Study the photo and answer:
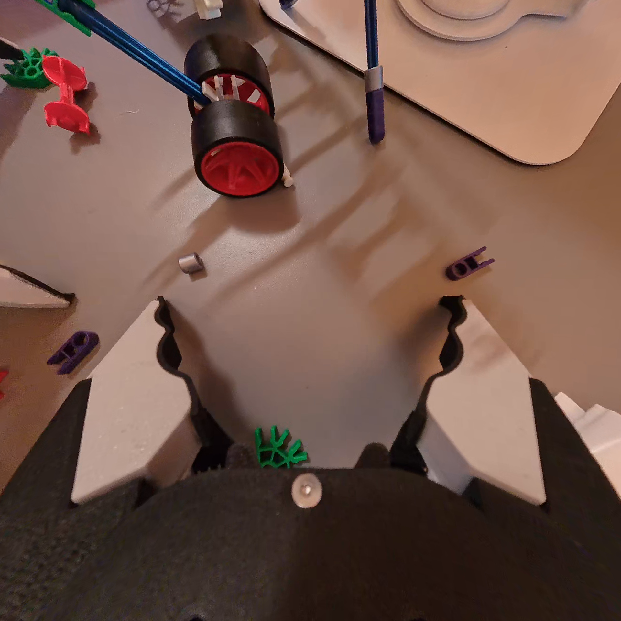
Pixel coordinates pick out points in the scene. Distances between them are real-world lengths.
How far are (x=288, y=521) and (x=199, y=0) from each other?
6.52 inches

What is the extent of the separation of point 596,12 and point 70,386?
37.9cm

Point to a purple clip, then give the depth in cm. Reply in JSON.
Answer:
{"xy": [468, 264], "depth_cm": 14.3}

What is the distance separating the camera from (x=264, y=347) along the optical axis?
138 mm

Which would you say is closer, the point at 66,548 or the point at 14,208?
the point at 66,548

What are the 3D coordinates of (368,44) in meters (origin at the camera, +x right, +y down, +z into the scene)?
(0.028, -0.130, 0.128)

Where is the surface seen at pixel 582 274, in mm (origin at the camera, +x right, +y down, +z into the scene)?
(147, -20, 141)

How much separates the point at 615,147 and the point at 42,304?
328mm

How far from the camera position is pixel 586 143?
153mm

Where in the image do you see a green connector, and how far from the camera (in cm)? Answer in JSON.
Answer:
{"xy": [277, 448], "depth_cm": 12.6}

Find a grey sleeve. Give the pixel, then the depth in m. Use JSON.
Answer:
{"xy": [190, 263], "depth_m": 0.136}

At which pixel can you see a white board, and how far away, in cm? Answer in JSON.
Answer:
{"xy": [470, 67], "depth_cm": 15.9}

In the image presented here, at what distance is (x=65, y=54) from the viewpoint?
0.548 ft

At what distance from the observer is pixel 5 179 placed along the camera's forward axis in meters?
0.15

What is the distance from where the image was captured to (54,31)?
0.17 meters

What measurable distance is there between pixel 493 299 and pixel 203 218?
167 mm

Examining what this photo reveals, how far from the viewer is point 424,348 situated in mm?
136

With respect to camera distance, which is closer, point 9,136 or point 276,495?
point 276,495

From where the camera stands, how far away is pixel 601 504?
2.03 inches

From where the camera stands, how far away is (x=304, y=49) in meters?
0.17

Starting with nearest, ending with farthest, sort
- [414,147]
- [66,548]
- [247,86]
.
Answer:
[66,548]
[247,86]
[414,147]
